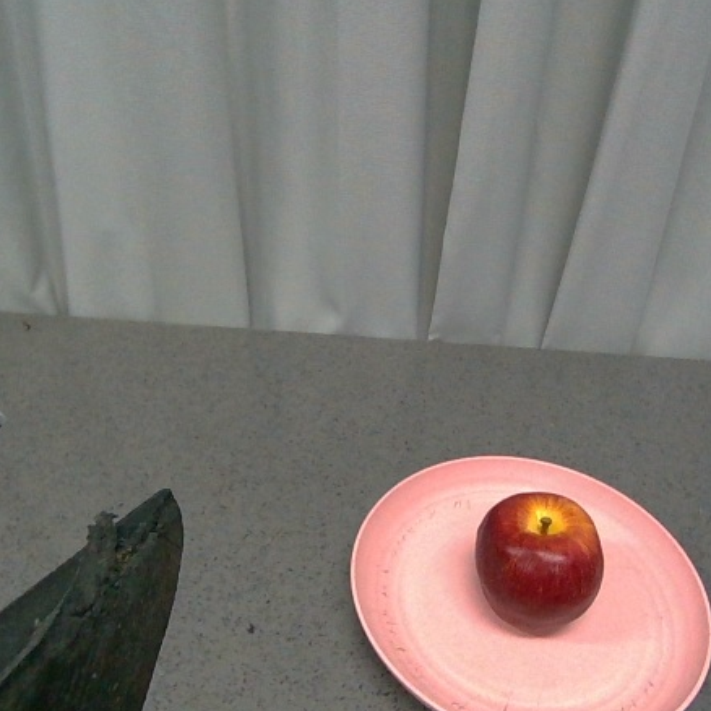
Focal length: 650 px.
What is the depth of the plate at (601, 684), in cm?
38.3
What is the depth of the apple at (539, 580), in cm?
38.7
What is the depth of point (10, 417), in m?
0.572
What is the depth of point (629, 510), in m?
0.473
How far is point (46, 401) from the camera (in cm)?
59.4
